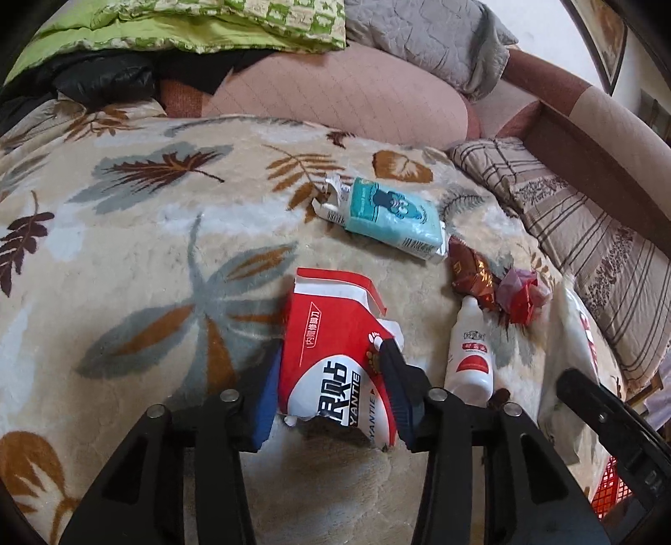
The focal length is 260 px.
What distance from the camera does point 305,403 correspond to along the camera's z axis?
95mm

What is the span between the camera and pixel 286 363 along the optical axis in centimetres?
10.3

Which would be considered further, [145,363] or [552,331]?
[552,331]

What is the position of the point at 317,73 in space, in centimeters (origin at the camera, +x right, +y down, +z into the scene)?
(-3.0, -36.9, 35.6)

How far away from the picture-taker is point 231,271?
141 millimetres

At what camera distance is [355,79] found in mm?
386

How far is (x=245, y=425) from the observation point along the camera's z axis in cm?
6.5

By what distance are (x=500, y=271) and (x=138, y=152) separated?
437 millimetres

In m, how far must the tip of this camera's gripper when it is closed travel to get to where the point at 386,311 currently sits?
0.053

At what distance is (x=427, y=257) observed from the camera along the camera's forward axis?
192 millimetres

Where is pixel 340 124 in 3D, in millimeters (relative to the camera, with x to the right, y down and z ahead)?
(13, -299, 436)

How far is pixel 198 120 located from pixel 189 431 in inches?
15.95

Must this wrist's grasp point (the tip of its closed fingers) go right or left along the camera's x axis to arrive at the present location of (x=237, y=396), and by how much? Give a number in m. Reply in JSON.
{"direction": "left", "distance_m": 0.032}

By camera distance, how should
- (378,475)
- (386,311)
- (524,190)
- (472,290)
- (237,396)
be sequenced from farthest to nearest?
(524,190)
(472,290)
(386,311)
(378,475)
(237,396)

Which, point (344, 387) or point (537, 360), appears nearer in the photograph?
point (344, 387)

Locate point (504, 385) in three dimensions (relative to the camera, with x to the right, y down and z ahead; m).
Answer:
(0.132, 0.083, 0.156)

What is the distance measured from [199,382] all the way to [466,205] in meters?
0.399

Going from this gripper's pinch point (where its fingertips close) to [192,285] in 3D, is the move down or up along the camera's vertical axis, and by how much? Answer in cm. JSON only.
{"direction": "up", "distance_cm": 3.1}

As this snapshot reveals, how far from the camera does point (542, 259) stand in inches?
13.68

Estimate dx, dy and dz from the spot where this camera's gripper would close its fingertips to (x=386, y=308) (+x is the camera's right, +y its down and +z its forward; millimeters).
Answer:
(35, -15, 39)

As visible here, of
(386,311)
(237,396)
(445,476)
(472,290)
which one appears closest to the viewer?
(445,476)

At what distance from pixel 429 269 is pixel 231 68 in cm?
43.8

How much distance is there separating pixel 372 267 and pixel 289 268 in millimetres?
64

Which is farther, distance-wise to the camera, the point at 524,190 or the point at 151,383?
the point at 524,190

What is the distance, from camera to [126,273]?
4.46 inches

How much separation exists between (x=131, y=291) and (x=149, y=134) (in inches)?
10.21

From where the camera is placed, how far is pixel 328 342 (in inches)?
4.31
